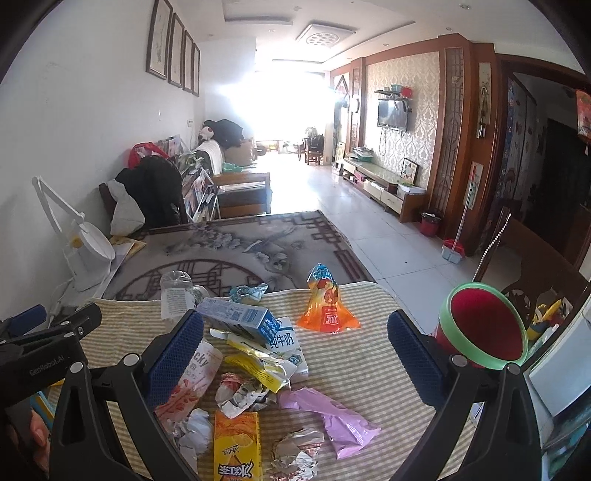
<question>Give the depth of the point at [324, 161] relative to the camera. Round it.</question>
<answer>Around 482 cm</answer>
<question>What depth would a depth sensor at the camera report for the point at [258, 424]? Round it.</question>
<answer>Around 22 cm</answer>
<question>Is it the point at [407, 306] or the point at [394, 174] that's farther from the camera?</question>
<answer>The point at [394, 174]</answer>
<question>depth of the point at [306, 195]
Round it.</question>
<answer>Around 317 cm</answer>
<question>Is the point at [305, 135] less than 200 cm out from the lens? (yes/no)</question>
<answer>No</answer>
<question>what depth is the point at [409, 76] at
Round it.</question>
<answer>Around 212 cm</answer>
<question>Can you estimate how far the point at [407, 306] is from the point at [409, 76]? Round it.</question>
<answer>Around 293 cm</answer>
